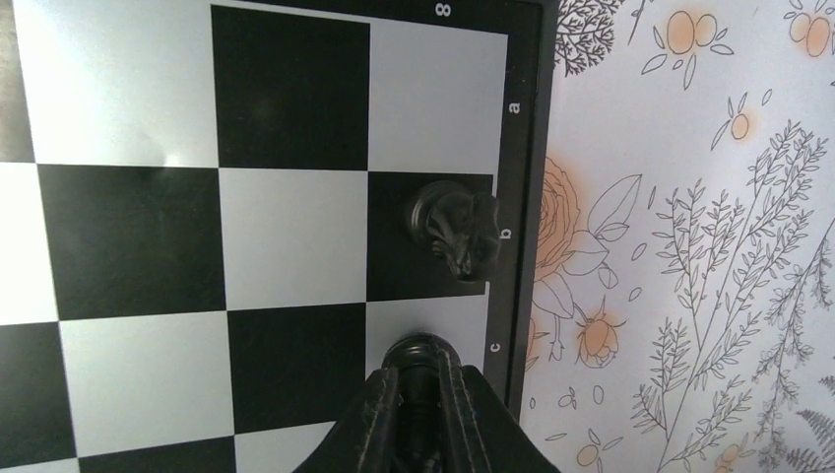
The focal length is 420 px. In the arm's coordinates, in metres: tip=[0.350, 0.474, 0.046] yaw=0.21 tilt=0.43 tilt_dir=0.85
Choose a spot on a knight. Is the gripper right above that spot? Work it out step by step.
Knight: pixel (458, 230)
Going straight down, the gripper lands at: (427, 390)
Error right in the image ≈ 0.005 m
Error up in the image ≈ 0.037 m
Image right, in the arm's axes = (cos(yaw), sin(yaw)) = (cos(0.21), sin(0.21)) = (0.978, 0.208)
Image up, in the arm's axes = (-sin(yaw), cos(yaw)) = (-0.208, 0.978)
Move = error right × image right + error up × image up = 0.005 × (0.978, 0.208) + 0.037 × (-0.208, 0.978) = (-0.003, 0.037) m
New position = tip + move = (0.350, 0.474) + (-0.003, 0.037) = (0.347, 0.511) m
Length of the move = √((-0.003)² + 0.037²) = 0.037 m
Lined up (within 0.02 m)? 0.037 ≥ 0.02, so no
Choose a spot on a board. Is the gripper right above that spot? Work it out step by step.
Board: pixel (128, 237)
Going straight down, the gripper lands at: (427, 390)
Error right in the image ≈ -0.059 m
Error up in the image ≈ 0.036 m
Image right, in the arm's axes = (cos(yaw), sin(yaw)) = (cos(0.21), sin(0.21)) = (0.978, 0.208)
Image up, in the arm's axes = (-sin(yaw), cos(yaw)) = (-0.208, 0.978)
Move = error right × image right + error up × image up = -0.059 × (0.978, 0.208) + 0.036 × (-0.208, 0.978) = (-0.065, 0.023) m
New position = tip + move = (0.350, 0.474) + (-0.065, 0.023) = (0.285, 0.497) m
Length of the move = √((-0.065)² + 0.023²) = 0.069 m
Lined up (within 0.02 m)? 0.069 ≥ 0.02, so no
